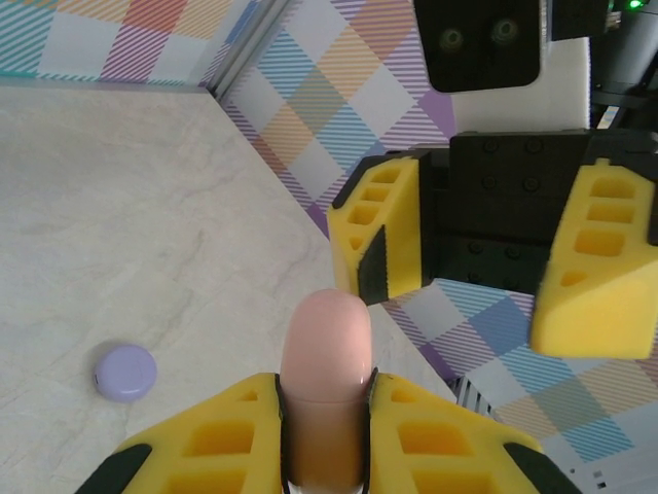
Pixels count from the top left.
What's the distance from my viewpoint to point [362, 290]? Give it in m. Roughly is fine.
0.13 metres.
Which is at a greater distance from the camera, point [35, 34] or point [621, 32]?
Point [35, 34].
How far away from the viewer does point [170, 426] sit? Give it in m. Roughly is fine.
0.07 metres.
